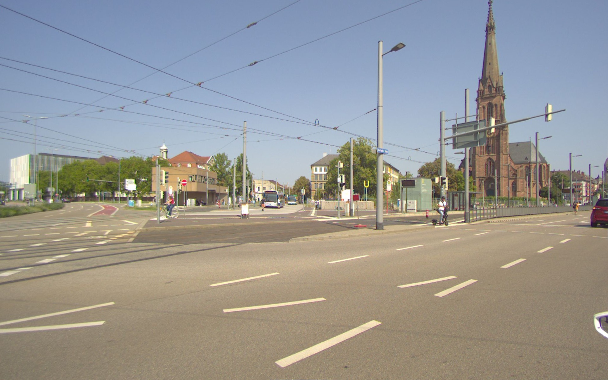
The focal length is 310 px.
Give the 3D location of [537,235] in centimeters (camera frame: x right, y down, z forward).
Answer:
(884, 159, 1193)

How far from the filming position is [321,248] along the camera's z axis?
9397 millimetres

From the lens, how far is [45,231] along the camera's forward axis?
13.6m

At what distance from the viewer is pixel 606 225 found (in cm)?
1662

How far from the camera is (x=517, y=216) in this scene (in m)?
28.4

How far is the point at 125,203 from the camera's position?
43999 millimetres

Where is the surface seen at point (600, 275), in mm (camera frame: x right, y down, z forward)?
(5695, 1544, 6034)

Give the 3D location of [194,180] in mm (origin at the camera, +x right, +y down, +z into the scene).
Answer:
(-22304, -2153, 62361)

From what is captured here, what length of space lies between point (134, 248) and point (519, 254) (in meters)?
10.7

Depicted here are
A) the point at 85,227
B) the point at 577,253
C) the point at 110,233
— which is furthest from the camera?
the point at 85,227

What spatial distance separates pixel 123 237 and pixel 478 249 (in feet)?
40.9

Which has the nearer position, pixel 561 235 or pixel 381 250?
pixel 381 250

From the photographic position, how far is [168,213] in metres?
25.6

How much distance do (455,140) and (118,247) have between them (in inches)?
738

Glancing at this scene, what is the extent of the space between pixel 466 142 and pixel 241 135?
16.6 m

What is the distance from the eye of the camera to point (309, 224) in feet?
61.9

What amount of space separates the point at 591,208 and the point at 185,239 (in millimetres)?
20559

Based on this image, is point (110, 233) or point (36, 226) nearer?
point (110, 233)

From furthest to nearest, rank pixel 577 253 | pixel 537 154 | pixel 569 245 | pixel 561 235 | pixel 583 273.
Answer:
pixel 537 154
pixel 561 235
pixel 569 245
pixel 577 253
pixel 583 273

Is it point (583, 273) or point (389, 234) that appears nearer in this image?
point (583, 273)

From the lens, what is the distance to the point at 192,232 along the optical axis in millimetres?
13780

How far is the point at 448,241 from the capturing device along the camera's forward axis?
35.2ft

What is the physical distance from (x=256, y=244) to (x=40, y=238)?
829 centimetres
